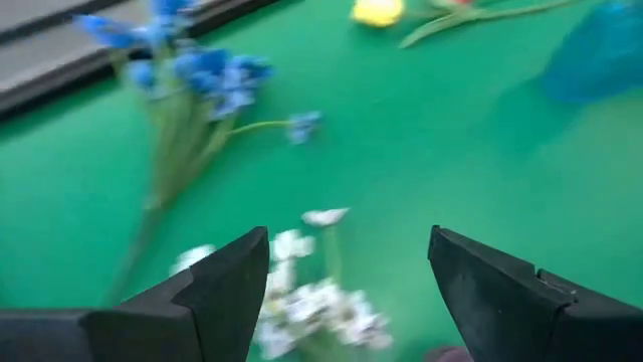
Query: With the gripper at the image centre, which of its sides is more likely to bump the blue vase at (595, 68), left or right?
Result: right
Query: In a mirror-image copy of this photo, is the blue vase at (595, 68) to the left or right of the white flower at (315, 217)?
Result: left
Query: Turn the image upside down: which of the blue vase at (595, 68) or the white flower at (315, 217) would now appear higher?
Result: the white flower
